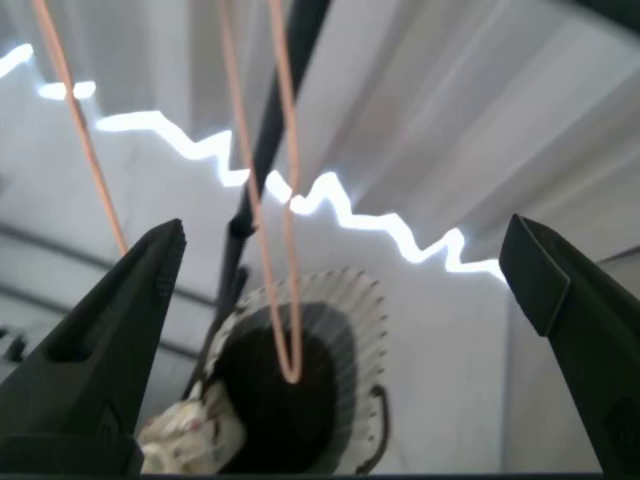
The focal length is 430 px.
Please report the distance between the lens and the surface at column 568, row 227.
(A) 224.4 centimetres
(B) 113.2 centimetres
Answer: B
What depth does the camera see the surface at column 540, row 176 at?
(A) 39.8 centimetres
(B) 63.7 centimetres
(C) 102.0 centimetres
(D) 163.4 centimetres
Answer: C
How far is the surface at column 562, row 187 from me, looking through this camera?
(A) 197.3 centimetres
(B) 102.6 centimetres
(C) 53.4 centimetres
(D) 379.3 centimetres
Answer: B
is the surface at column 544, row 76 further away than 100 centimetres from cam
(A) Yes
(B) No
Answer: B
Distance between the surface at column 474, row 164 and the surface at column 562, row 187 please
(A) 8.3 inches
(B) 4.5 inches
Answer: A
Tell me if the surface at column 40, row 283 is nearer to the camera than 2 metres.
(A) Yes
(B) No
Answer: A
